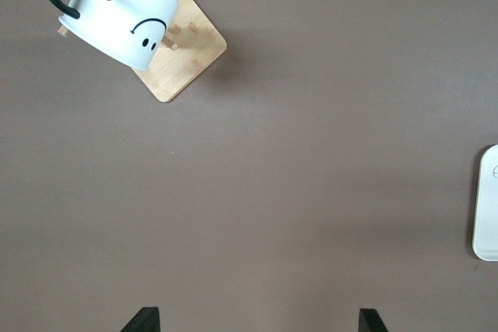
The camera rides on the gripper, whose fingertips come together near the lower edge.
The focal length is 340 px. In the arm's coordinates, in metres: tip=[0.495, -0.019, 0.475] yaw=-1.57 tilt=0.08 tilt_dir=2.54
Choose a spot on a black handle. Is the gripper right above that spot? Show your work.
Black handle: at (56, 3)
Going straight down, the gripper lands at: (287, 192)
Gap right in the image ≈ -0.199 m
Gap up in the image ≈ 0.220 m
Image right, in the arm's axes = (cos(yaw), sin(yaw)) = (cos(-1.57), sin(-1.57)) = (0.001, -1.000)
Image up, in the arm's axes = (-sin(yaw), cos(yaw)) = (1.000, 0.001)
Move = gap right × image right + gap up × image up = -0.199 × (0.001, -1.000) + 0.220 × (1.000, 0.001) = (0.220, 0.199) m
Goal = tip + move = (0.495, -0.019) + (0.220, 0.199) = (0.715, 0.180) m
Distance to move = √(0.220² + 0.199²) = 0.297 m
Lined up (within 0.02 m)? 0.297 ≥ 0.02, so no
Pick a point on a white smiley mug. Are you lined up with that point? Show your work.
White smiley mug: at (126, 26)
Going straight down, the gripper lands at: (287, 192)
Gap right in the image ≈ -0.148 m
Gap up in the image ≈ 0.208 m
Image right, in the arm's axes = (cos(yaw), sin(yaw)) = (cos(-1.57), sin(-1.57)) = (0.001, -1.000)
Image up, in the arm's axes = (-sin(yaw), cos(yaw)) = (1.000, 0.001)
Move = gap right × image right + gap up × image up = -0.148 × (0.001, -1.000) + 0.208 × (1.000, 0.001) = (0.208, 0.148) m
Goal = tip + move = (0.495, -0.019) + (0.208, 0.148) = (0.703, 0.129) m
Distance to move = √(0.208² + 0.148²) = 0.255 m
Lined up (within 0.02 m)? 0.255 ≥ 0.02, so no
